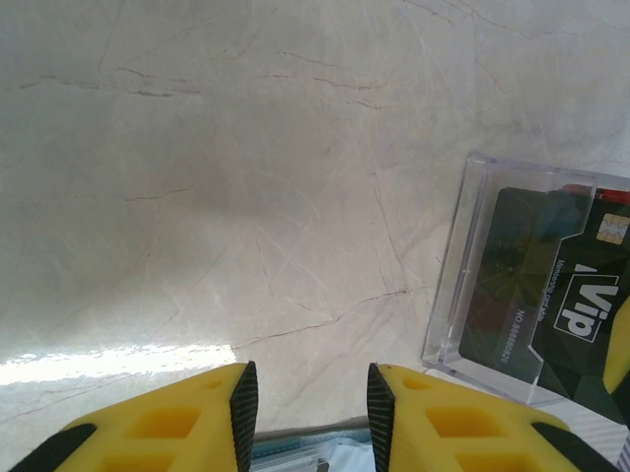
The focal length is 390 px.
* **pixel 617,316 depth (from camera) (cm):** 14.7
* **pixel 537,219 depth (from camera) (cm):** 17.5
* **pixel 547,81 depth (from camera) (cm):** 19.2
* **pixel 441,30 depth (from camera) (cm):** 14.6
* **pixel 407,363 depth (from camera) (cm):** 18.9
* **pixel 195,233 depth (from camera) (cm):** 11.4
